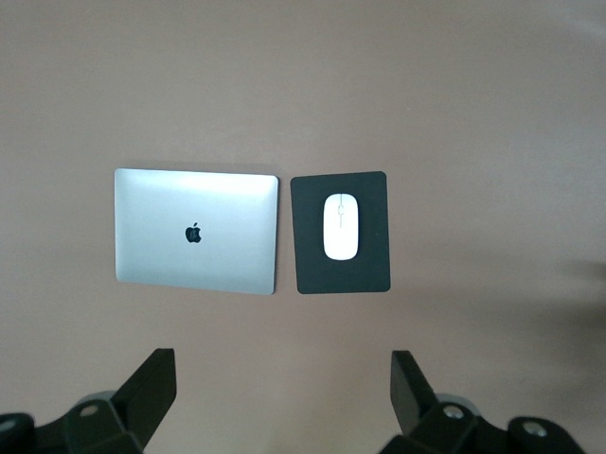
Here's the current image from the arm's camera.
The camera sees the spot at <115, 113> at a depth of 0.662 m.
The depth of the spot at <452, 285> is 0.630 m.
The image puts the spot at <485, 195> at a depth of 0.608 m.
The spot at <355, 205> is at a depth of 0.616 m.
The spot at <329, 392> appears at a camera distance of 0.675 m.
